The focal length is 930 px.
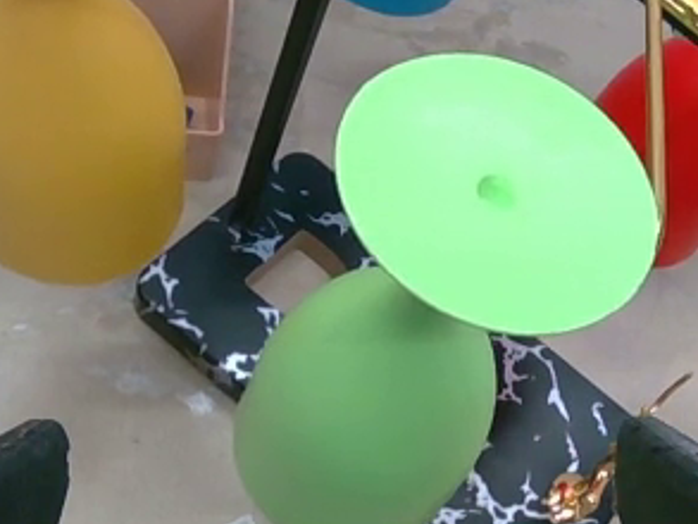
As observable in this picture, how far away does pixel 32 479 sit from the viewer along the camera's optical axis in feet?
0.443

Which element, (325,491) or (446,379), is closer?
(446,379)

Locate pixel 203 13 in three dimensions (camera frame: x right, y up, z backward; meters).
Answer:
(-0.078, 0.134, -0.505)

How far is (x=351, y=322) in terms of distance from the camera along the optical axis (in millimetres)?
264

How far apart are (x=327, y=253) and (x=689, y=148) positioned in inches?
8.37

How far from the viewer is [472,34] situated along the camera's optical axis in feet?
2.188

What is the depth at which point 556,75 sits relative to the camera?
0.669 metres

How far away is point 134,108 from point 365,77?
13.27 inches

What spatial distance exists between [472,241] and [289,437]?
116 mm

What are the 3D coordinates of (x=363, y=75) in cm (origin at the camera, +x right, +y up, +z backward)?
(1.0, 12.3, -61.6)

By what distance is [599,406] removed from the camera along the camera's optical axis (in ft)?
1.640

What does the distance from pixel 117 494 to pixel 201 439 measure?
4.7cm

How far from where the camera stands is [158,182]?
0.317m

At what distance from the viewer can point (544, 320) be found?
18.8cm

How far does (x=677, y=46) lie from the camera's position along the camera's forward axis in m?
0.363

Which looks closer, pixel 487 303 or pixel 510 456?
pixel 487 303

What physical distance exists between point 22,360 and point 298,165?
0.605 ft

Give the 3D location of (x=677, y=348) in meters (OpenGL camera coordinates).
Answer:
(0.204, -0.054, -0.563)

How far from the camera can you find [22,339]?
457 millimetres

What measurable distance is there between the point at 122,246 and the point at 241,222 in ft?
0.576

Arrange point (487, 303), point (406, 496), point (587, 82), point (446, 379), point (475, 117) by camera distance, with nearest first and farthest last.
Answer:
point (487, 303), point (475, 117), point (446, 379), point (406, 496), point (587, 82)

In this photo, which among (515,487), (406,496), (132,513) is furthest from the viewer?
(515,487)

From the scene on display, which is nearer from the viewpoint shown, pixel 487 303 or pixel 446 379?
pixel 487 303
